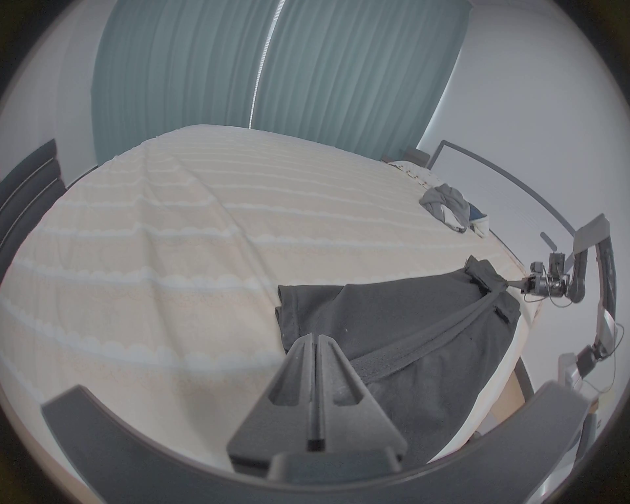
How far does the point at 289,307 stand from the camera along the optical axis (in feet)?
0.491

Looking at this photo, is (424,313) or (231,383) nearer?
(231,383)

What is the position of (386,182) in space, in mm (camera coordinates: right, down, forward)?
(320, -309, 692)

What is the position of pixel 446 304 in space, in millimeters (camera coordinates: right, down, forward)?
(207, 81, 219)

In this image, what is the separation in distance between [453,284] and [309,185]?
379 mm

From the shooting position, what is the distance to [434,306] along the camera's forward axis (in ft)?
0.685

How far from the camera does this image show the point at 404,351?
5.86 inches

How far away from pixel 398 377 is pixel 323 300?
0.108 m

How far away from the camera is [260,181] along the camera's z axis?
0.346m

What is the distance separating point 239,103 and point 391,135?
1.495m

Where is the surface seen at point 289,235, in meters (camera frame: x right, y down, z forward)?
(-0.036, -0.025, 0.244)

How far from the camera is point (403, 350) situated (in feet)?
0.490

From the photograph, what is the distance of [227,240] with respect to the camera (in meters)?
0.200

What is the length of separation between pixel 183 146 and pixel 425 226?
815 mm

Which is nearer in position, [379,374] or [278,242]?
[379,374]

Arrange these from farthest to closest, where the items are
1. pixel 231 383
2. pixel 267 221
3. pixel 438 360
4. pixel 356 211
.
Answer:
pixel 356 211 > pixel 267 221 > pixel 438 360 > pixel 231 383

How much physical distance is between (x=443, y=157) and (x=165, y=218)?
2065 mm

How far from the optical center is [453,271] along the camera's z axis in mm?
319

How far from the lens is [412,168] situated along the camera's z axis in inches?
46.80

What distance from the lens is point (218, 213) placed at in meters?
0.225

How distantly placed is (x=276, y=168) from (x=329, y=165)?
0.857 ft

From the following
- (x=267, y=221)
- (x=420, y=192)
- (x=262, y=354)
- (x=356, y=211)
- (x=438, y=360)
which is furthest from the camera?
(x=420, y=192)

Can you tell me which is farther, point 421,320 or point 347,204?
point 347,204
